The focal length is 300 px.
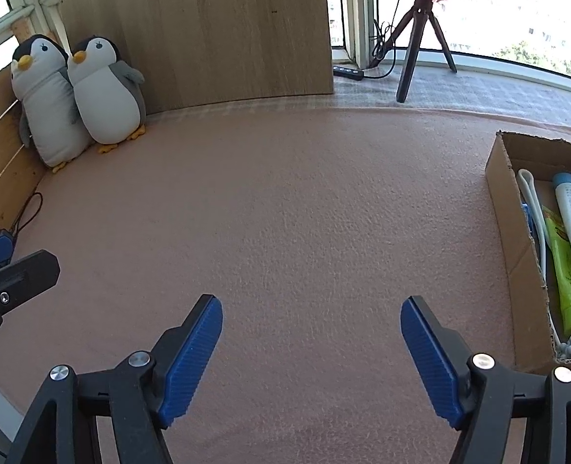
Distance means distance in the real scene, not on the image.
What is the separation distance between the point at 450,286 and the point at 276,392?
18.2cm

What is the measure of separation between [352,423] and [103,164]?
0.550m

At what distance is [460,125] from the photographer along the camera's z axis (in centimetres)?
37.4

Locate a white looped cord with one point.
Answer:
[533, 204]

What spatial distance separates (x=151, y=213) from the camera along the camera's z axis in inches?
14.65

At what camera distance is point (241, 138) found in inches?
16.99

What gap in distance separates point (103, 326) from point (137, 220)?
0.149 meters

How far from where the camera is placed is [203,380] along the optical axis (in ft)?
0.787

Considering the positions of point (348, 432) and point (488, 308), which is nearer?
point (348, 432)

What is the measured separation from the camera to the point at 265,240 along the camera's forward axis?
0.317 m

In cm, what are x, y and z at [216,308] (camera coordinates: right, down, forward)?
(-2.7, 3.0, 11.4)

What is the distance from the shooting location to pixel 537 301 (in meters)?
0.169

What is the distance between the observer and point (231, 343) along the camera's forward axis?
25.7 cm

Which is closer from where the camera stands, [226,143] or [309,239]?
[309,239]

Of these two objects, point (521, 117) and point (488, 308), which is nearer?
point (488, 308)

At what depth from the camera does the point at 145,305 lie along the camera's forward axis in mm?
294

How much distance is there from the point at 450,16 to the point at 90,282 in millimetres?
782

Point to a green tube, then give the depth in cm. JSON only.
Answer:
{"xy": [565, 272], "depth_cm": 19.4}

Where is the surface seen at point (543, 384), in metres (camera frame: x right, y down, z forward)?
(0.072, 0.046, 0.054)

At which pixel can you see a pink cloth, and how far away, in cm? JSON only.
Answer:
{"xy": [309, 223], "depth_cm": 31.8}

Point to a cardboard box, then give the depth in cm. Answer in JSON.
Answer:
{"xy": [511, 223], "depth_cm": 23.2}
